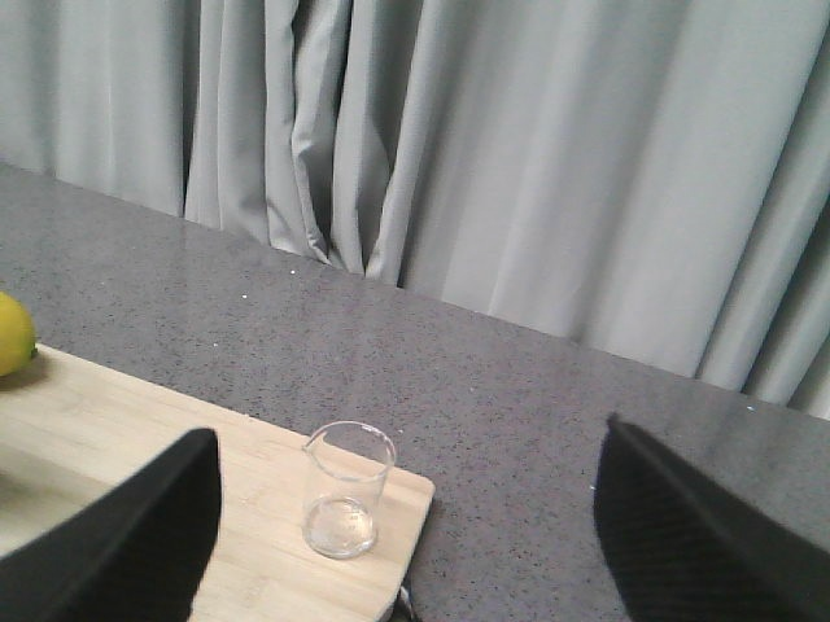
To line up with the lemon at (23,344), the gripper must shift left.
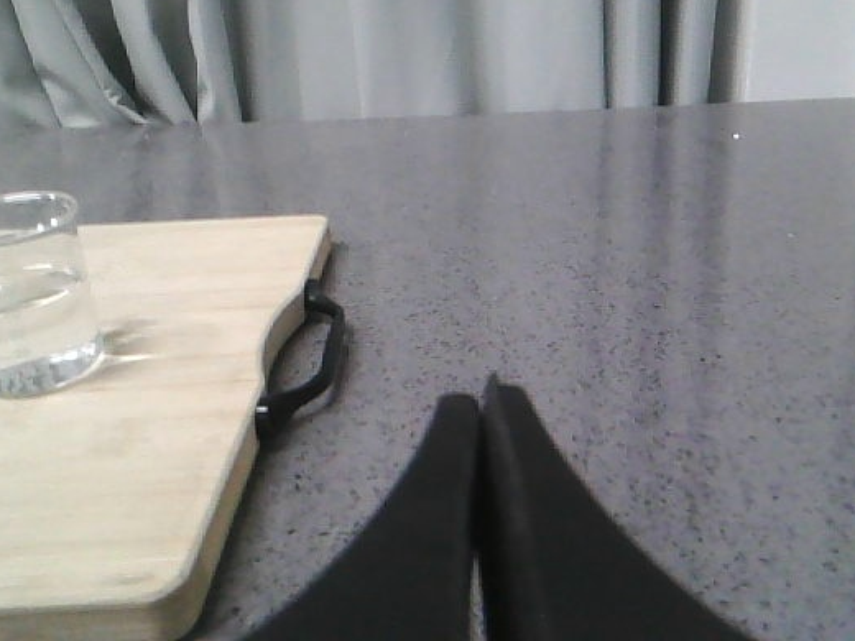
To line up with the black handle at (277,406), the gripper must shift left.
